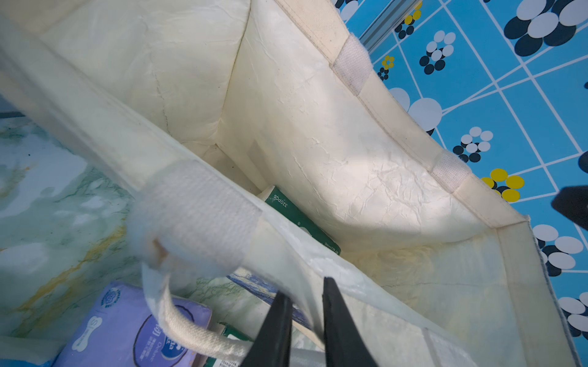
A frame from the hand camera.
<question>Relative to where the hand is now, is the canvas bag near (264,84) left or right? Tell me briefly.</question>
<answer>left</answer>
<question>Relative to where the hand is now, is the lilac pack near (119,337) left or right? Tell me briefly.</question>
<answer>left</answer>
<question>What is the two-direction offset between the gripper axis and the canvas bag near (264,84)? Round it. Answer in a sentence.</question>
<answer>The sideways and vertical offset from the gripper's axis to the canvas bag near (264,84) is 4 centimeters to the left and 7 centimeters up.</answer>
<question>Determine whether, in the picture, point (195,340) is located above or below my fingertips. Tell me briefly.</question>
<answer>In the picture, point (195,340) is below the fingertips.</answer>
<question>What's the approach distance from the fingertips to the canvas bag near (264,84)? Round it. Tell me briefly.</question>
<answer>About 15 centimeters along the axis.</answer>
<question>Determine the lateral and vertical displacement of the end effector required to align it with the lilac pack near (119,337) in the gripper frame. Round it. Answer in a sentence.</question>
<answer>Go 16 centimeters to the left and 11 centimeters down.</answer>
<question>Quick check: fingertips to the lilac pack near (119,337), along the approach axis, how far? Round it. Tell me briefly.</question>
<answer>Looks like 3 centimeters.</answer>
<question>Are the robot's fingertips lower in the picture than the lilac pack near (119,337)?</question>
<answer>No.</answer>
